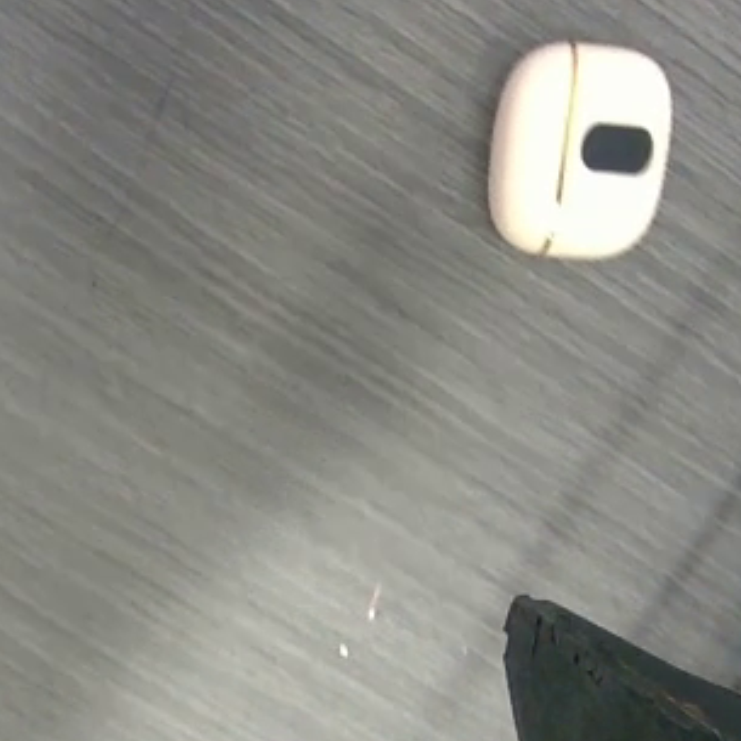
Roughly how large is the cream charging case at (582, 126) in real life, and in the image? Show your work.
True size ≈ 5.3 cm
Opposite edges: (566, 258), (593, 44)
Size in the image = sqrt((593 - 566)^2 + (258 - 44)^2) = 216 px
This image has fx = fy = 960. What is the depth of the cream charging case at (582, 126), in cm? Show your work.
Depth = focal length * true size / size in the image = 960 * 5.3 / 216 = 23.6 cm
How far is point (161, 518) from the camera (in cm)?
28.3
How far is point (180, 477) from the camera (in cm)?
28.1
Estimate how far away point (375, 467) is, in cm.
28.1
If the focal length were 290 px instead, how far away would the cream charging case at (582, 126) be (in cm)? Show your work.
Depth = focal length * true size / size in the image = 290 * 5.3 / 216 = 7.1 cm
